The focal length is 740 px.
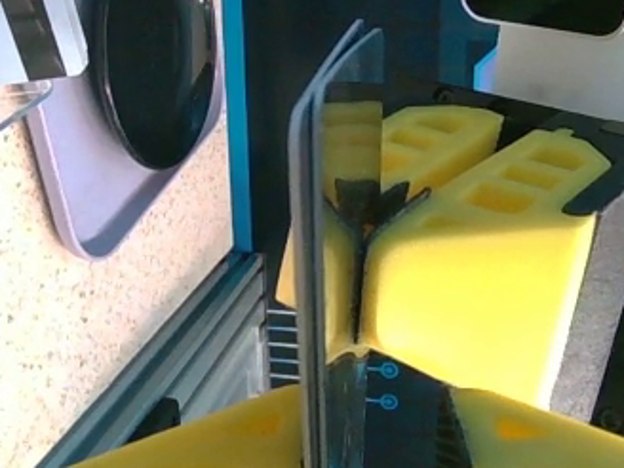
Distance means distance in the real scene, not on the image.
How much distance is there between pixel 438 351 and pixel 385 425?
65.2cm

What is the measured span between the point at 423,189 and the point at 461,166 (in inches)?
0.89

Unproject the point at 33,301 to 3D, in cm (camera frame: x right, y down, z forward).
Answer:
(-13.6, 3.2, 38.3)

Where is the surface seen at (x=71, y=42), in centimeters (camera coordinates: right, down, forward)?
(-8.0, -6.4, 25.0)

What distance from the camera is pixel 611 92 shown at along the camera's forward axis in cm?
17.1

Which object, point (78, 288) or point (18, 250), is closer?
point (18, 250)

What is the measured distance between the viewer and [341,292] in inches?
3.50

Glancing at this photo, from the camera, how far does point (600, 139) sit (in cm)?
14.4

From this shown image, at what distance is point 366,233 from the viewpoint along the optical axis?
4.14 inches

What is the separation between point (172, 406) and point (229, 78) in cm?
28.2

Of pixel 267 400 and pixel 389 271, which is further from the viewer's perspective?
pixel 389 271

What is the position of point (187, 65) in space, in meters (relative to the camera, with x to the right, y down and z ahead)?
(-0.081, -0.111, 0.486)

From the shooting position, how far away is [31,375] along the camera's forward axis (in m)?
0.389

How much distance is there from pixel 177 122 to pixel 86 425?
0.609ft

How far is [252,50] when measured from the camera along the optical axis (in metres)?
0.665

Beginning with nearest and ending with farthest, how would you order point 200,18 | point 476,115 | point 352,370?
point 352,370, point 476,115, point 200,18

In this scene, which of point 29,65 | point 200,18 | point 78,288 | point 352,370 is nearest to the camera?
point 352,370

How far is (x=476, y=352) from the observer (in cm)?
11.2

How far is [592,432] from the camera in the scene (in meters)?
0.075

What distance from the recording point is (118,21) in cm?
40.1

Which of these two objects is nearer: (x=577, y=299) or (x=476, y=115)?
(x=577, y=299)

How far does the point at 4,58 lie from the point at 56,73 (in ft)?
0.054
